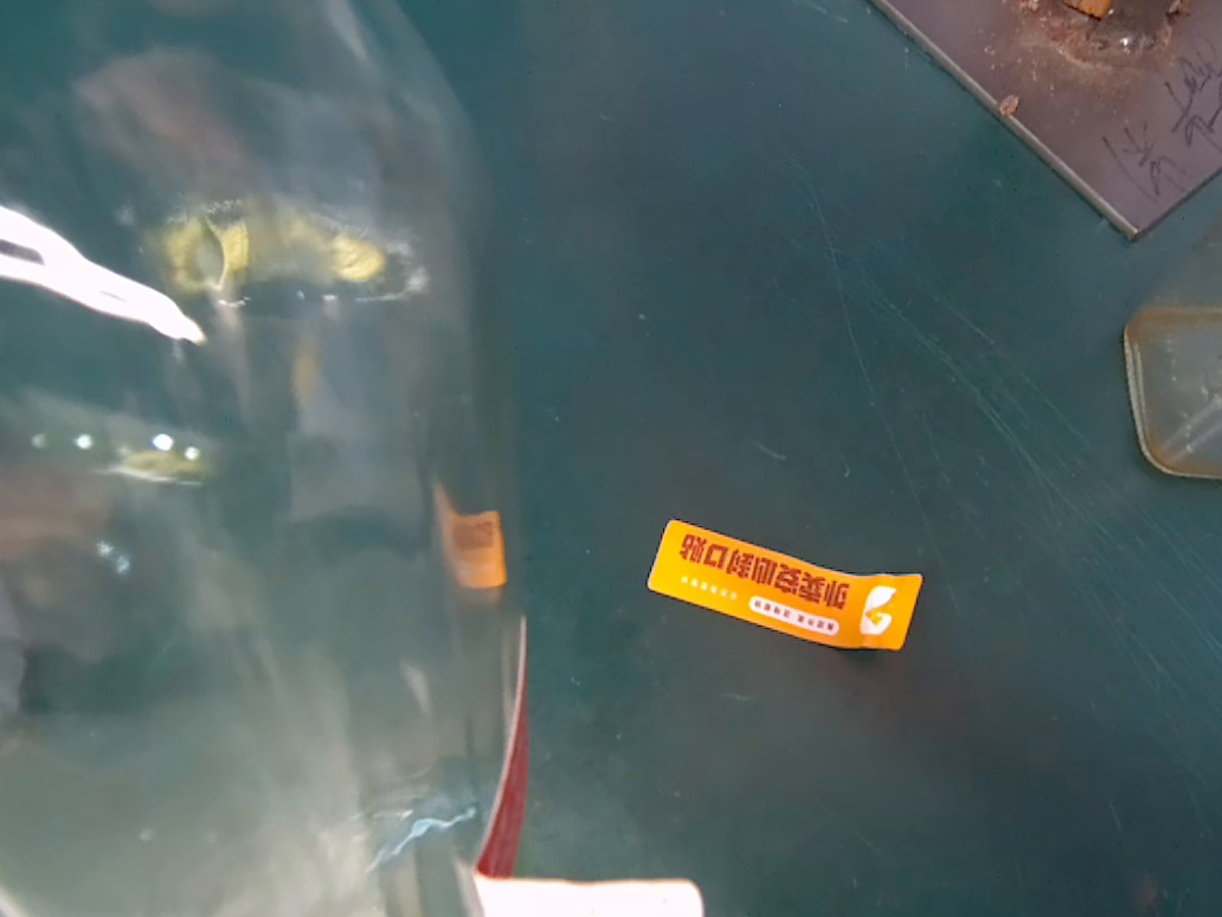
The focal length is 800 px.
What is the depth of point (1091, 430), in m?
0.250
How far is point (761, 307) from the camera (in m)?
0.267
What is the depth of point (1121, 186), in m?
0.276
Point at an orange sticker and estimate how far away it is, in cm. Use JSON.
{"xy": [849, 613], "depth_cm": 23.2}
